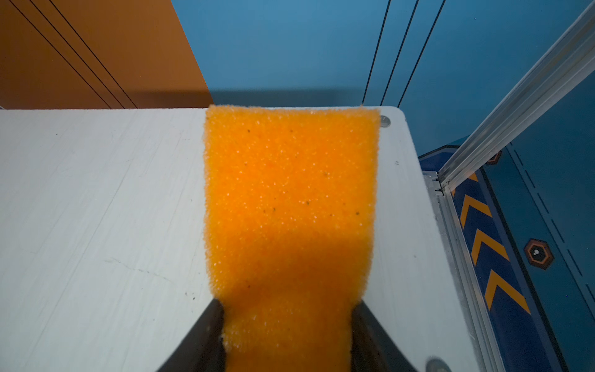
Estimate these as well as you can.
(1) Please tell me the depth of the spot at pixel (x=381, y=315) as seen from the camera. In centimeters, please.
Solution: That's 11.4 cm.
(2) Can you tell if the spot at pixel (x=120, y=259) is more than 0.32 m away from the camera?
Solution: No.
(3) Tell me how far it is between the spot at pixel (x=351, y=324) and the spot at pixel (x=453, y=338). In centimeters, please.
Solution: It's about 7.3 cm.
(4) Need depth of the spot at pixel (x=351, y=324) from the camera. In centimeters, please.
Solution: It's about 7.7 cm away.
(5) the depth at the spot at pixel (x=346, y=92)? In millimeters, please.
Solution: Roughly 414 mm from the viewpoint.
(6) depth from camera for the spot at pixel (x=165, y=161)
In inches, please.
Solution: Depth: 7.1 in.
